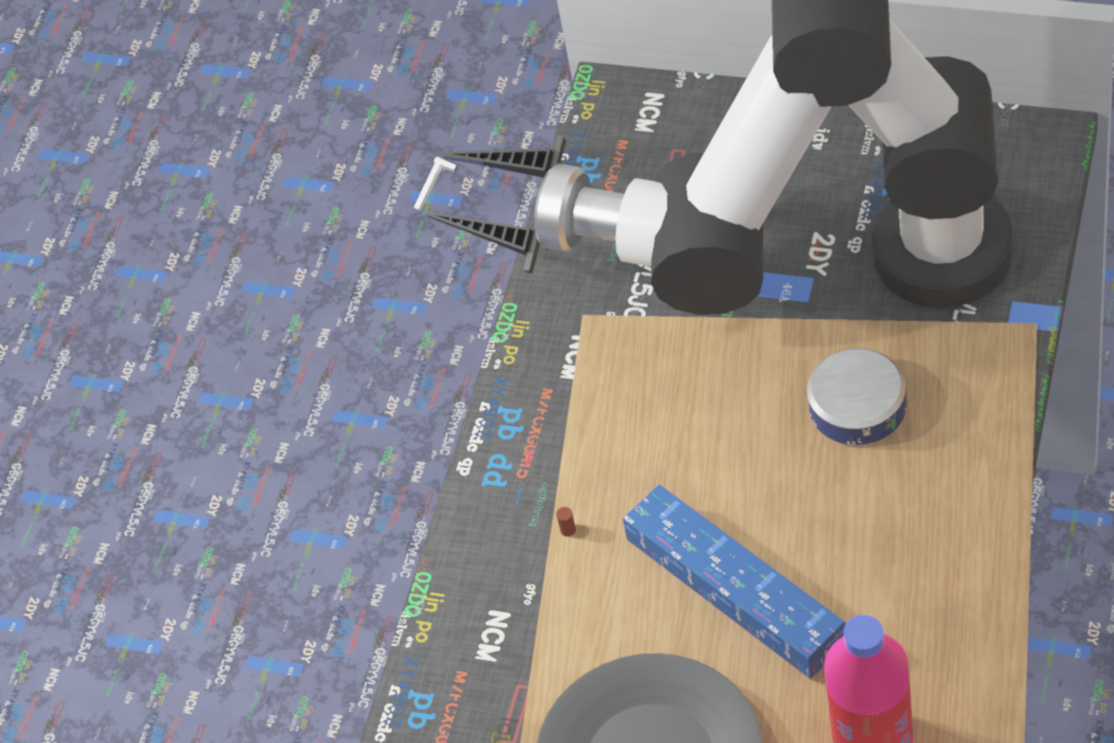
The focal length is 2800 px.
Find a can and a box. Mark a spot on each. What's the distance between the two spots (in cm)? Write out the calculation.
Can: pixel (856, 397), depth ≈ 241.2 cm
Box: pixel (734, 580), depth ≈ 232.0 cm
Offset across the image ≈ 18.8 cm
Depth offset = 241.2 − 232.0 = 9.2 cm
Distance = √(offset across the image² + depth offset²) = √(18.8² + 9.2²) = 20.9 cm
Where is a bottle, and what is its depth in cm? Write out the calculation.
Position in the image: (869, 686)
Edges: (826, 682), (908, 677)
Size in the image = √((908 − 826)² + (682 − 677)²) = 82 px
Physical size ≈ 6.3 cm
Distance = focal length × physical size ÷ size in the image = 2800 × 6.3 ÷ 82 = 215.1 cm
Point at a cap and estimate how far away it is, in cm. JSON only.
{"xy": [566, 521], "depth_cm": 239.0}
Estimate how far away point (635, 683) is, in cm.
230.3
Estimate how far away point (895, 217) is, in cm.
252.4
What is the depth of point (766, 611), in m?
2.299
